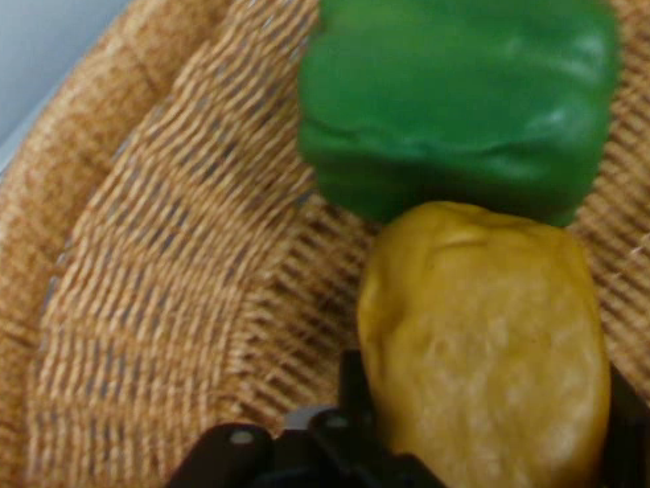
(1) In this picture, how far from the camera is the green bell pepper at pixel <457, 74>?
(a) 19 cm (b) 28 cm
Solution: (a)
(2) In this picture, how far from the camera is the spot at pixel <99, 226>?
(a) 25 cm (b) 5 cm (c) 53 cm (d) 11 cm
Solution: (a)
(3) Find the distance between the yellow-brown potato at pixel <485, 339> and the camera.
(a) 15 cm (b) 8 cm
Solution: (a)
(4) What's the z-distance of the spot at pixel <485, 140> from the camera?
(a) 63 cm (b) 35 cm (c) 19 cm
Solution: (c)
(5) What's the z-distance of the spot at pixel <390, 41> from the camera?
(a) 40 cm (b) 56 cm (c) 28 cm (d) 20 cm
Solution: (d)
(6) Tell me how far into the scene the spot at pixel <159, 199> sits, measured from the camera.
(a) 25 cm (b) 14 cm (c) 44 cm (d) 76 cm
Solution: (a)
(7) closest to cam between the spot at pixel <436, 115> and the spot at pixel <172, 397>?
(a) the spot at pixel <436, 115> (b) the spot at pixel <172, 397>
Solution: (a)
